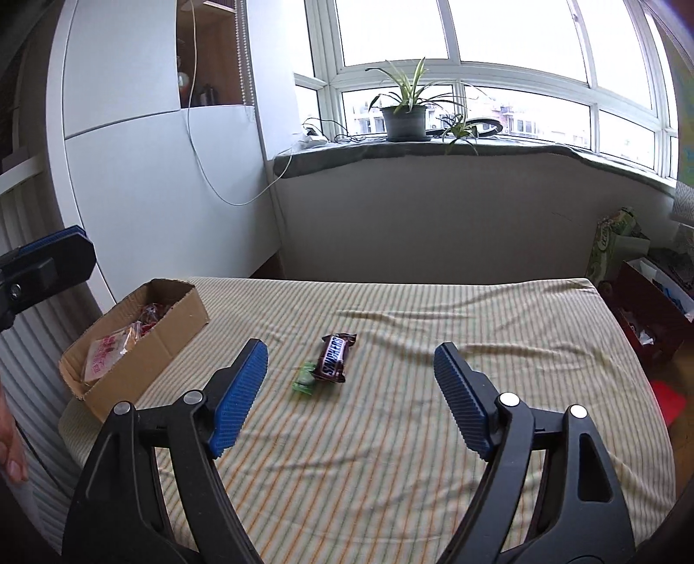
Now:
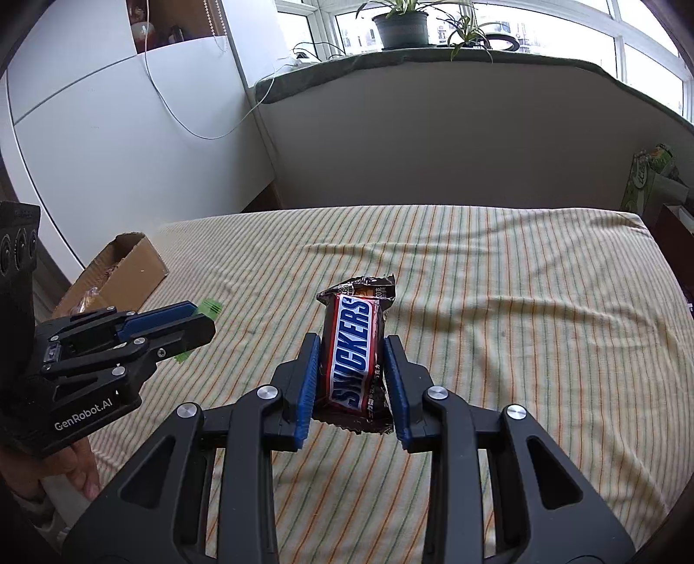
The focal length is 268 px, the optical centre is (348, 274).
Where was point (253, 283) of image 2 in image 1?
[298, 335]
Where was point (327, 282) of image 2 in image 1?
[358, 337]
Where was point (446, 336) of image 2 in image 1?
hidden
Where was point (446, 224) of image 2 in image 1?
[437, 298]
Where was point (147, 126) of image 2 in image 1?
[183, 182]
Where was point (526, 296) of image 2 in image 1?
[492, 343]
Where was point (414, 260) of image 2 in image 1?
[417, 323]
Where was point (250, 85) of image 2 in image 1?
[269, 158]
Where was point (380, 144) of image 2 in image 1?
[379, 226]
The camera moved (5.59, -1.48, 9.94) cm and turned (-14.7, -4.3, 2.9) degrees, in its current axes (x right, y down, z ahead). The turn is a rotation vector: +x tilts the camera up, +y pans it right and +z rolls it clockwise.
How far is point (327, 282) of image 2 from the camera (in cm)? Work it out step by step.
Same point in image 1: (358, 337)
Lens distortion: small
Without the rotation = (358, 337) rotated by (14.7, 4.3, -2.9) degrees = (379, 266)
Parallax in x = 379 − 327 = 52 px
Pixels from centre = 379 − 348 = 31 px
Depth = (focal length × move right − pixels from centre × move ahead) ÷ parallax = (268 × 5.59 − 31 × 9.94) ÷ 52 = (1498.12 − 308.14) ÷ 52 = 1189.98 ÷ 52 = 22.9 cm
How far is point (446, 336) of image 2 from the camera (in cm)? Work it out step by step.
Same point in image 1: hidden, so can't triangulate
Depth ≈ 16.7 cm
